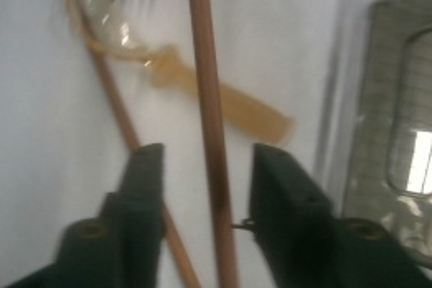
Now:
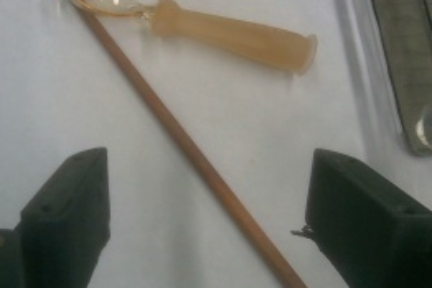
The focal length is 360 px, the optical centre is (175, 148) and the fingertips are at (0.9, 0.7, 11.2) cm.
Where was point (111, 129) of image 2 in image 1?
[89, 162]
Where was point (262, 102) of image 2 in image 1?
[231, 164]
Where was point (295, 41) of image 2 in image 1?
[277, 121]
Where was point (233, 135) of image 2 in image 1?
[196, 188]
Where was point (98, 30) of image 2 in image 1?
[99, 60]
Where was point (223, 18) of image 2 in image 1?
[219, 83]
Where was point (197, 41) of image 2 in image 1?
[189, 96]
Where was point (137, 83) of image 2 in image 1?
[123, 122]
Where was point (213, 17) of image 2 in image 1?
[210, 79]
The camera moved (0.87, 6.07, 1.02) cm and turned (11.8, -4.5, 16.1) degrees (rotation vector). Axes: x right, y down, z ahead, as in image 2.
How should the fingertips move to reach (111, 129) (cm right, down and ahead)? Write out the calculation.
In image 1: (89, 162)
Lens distortion: small
Without the rotation = (89, 162) rotated by (-11.8, 4.5, -16.1) degrees = (133, 256)
Shift in y = 256 - 129 = 127 px
Pixels from centre = 256 - 148 = 108 px
Depth = (focal length × move down - pixels from centre × move ahead) / shift = (360 × 6.07 - 108 × 1.02) / 127 = (2185.2 - 110.16) / 127 = 2075.04 / 127 = 16.3 cm
Right of the camera = (x - centre x) × depth / focal length = (111 - 175) × 16.3 / 360 = -2.9 cm
Down from the camera = (y - centre y) × depth / focal length = (129 - 148) × 16.3 / 360 = -0.9 cm
Offset = (right, down, depth) - fingertips = (-2.9, -0.9, 16.3) - (0.9, 0.7, 11.2) = (-3.8, -1.6, 5.1) cm
Between the fingers? no
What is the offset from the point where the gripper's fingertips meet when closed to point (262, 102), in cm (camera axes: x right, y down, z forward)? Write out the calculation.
In image 1: (231, 164)
Lens distortion: small
Without the rotation = (231, 164) rotated by (-11.8, 4.5, -16.1) degrees = (275, 219)
Shift in y = 219 - 102 = 117 px
Pixels from centre = 219 - 148 = 71 px
Depth = (focal length × move down - pixels from centre × move ahead) / shift = (360 × 6.07 - 71 × 1.02) / 117 = (2185.2 - 72.42) / 117 = 2112.78 / 117 = 18.1 cm
Right of the camera = (x - centre x) × depth / focal length = (262 - 175) × 18.1 / 360 = 4.4 cm
Down from the camera = (y - centre y) × depth / focal length = (102 - 148) × 18.1 / 360 = -2.3 cm
Offset = (right, down, depth) - fingertips = (4.4, -2.3, 18.1) - (0.9, 0.7, 11.2) = (3.5, -3.0, 6.9) cm
Between the fingers? no
